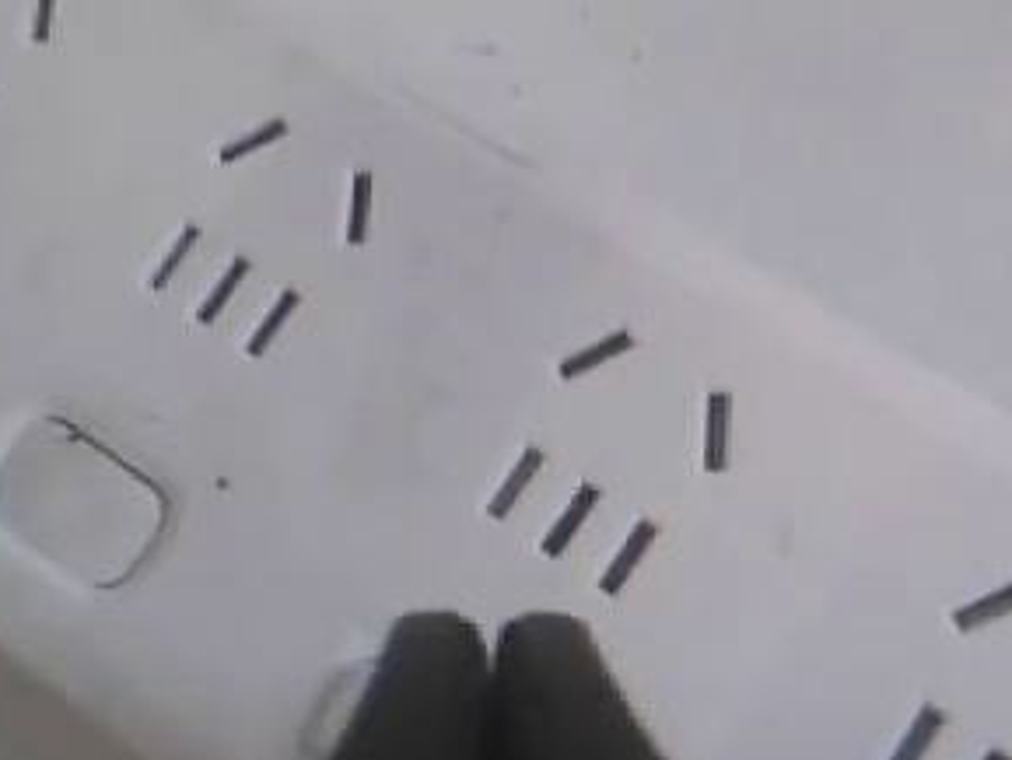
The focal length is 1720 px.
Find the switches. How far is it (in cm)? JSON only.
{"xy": [78, 502], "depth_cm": 16.5}
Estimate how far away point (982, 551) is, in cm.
14.7
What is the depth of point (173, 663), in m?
0.158
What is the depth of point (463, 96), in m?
0.199
